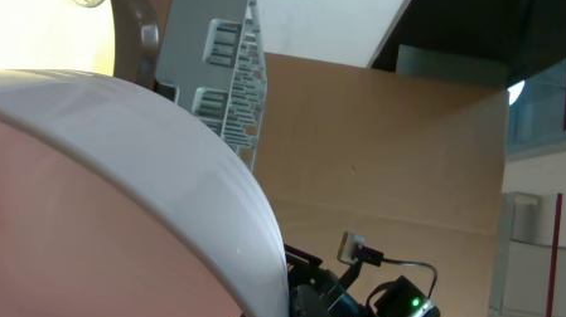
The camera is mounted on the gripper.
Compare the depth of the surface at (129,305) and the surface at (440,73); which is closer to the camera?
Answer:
The surface at (129,305).
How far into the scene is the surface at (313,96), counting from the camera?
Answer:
1150 millimeters.
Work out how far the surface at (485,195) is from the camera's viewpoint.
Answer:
1133 millimeters.
